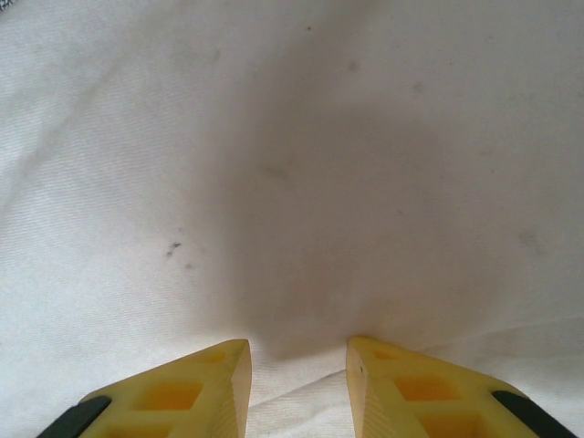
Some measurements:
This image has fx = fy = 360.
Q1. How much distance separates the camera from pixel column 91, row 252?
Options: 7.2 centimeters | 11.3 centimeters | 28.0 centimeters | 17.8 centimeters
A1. 11.3 centimeters

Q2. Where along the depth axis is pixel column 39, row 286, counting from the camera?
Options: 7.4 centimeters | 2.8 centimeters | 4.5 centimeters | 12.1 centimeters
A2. 12.1 centimeters

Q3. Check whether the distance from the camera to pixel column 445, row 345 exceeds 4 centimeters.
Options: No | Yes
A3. Yes

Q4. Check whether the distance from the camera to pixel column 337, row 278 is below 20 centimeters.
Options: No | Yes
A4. Yes

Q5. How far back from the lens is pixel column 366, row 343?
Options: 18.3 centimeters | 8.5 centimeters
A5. 8.5 centimeters

